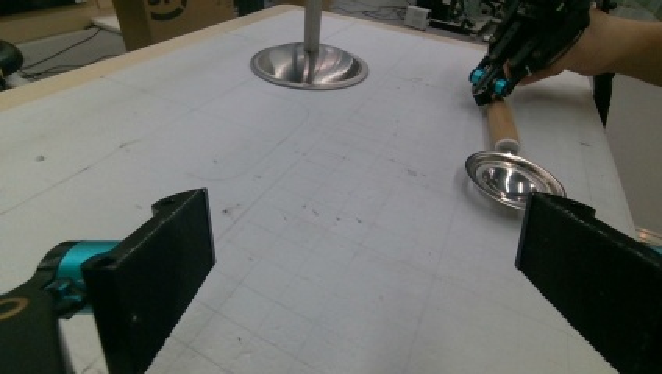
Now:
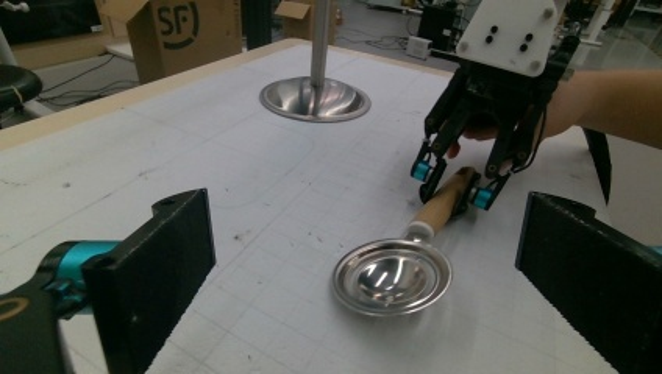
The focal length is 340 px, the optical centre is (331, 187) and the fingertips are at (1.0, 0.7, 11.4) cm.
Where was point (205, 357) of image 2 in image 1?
[191, 340]
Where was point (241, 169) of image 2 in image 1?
[230, 139]
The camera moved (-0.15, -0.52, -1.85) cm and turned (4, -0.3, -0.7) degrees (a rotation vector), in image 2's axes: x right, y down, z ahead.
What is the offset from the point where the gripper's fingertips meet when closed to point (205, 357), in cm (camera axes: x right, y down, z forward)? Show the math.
Match in image 1: (191, 340)
Lens distortion: small
Corrected for the turn = (191, 340) rotated by (-4, 0.3, 0.7) degrees = (186, 367)
Parallax in x = 186 - 205 = -19 px
Pixels from centre = 186 - 331 = -145 px
Depth = (focal length · move right - pixels from centre · move ahead) / parallax = (340 · (-0.15) - (-145) · (-1.85)) / (-19) = (-51 - 268.25) / (-19) = -319.25 / (-19) = 16.8 cm
Right of the camera = (x - centre x) · depth / focal length = (205 - 331) · 16.8 / 340 = -6.2 cm
Down from the camera = (y - centre y) · depth / focal length = (357 - 187) · 16.8 / 340 = 8.4 cm
From the fingertips = (right, down, depth) - fingertips = (-6.2, 8.4, 16.8) - (1.0, 0.7, 11.4) = (-7.2, 7.7, 5.4) cm
If I closed now, would that point be between the fingertips? no
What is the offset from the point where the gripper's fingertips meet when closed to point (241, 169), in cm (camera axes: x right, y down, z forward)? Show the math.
Match in image 1: (230, 139)
Lens distortion: small
Corrected for the turn = (230, 139) rotated by (-4, 0.3, 0.7) degrees = (233, 162)
Parallax in x = 233 - 241 = -8 px, too small to triangulate
Depth by eye ≈ 31.3 cm
Right of the camera = (x - centre x) · depth / focal length = (241 - 331) · 31.3 / 340 = -8.3 cm
Down from the camera = (y - centre y) · depth / focal length = (169 - 187) · 31.3 / 340 = -1.7 cm
From the fingertips = (right, down, depth) - fingertips = (-8.3, -1.7, 31.3) - (1.0, 0.7, 11.4) = (-9.3, -2.4, 19.9) cm
If I closed now, would that point be between the fingertips? no
